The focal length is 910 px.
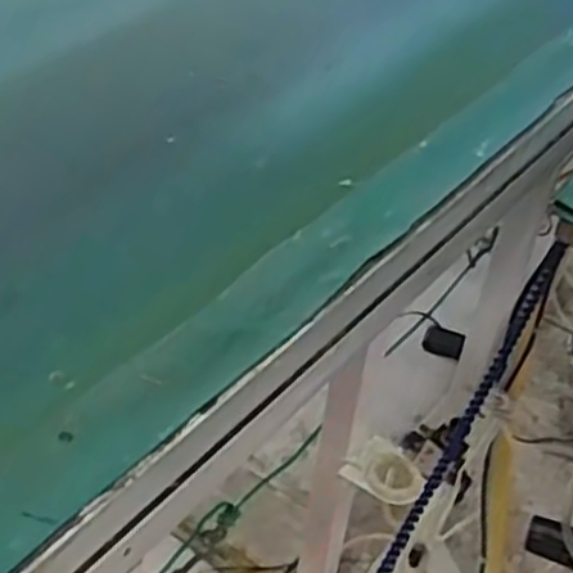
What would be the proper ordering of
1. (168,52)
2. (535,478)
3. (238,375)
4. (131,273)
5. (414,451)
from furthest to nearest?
1. (535,478)
2. (414,451)
3. (168,52)
4. (131,273)
5. (238,375)

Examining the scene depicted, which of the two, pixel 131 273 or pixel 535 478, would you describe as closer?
pixel 131 273

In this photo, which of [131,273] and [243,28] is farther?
[243,28]

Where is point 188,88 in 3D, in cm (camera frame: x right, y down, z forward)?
(-6.3, -12.8, 58.5)

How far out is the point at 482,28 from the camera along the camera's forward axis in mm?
758

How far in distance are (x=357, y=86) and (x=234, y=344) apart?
0.28 m

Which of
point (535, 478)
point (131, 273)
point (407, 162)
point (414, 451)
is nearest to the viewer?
point (131, 273)

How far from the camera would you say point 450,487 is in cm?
91.0

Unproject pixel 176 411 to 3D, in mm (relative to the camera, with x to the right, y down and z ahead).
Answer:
(-47, 54, 392)

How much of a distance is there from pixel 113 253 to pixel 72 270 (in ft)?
0.08

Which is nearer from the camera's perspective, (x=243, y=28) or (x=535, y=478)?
(x=243, y=28)

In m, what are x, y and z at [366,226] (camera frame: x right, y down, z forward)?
(0.043, -0.032, 0.491)

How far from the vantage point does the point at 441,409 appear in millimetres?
1396

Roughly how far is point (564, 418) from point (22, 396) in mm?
1181

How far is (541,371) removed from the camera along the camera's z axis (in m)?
1.55

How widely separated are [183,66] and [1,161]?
0.14m

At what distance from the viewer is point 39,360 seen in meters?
0.42

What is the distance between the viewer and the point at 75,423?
0.39 meters

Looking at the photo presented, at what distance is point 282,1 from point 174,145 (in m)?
0.19

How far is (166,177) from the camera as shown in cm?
52.8

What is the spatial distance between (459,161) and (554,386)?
1.03m

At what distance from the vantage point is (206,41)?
2.042 feet

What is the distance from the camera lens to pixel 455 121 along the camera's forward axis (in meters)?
0.58
